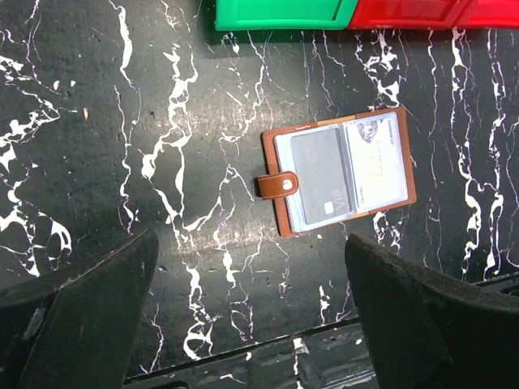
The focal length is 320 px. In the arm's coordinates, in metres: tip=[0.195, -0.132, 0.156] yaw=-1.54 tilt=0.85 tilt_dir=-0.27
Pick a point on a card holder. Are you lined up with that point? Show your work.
Card holder: at (280, 184)
Where the gripper would land if lowered straight down: (201, 206)
Gap right in the image ≈ 0.064 m
Gap up in the image ≈ 0.020 m
Image right, in the arm's axes = (cos(yaw), sin(yaw)) = (cos(-1.54), sin(-1.54)) = (0.031, -1.000)
Image up, in the arm's axes = (-sin(yaw), cos(yaw)) = (1.000, 0.031)
Move = gap right * image right + gap up * image up = 0.064 * (0.031, -1.000) + 0.020 * (1.000, 0.031) = (0.022, -0.063) m
New position = tip + move = (0.195, -0.132) + (0.022, -0.063) = (0.217, -0.195) m
Distance to move = sqrt(0.022^2 + (-0.063)^2) = 0.067 m
Lined up (within 0.02 m)? 0.067 >= 0.02, so no
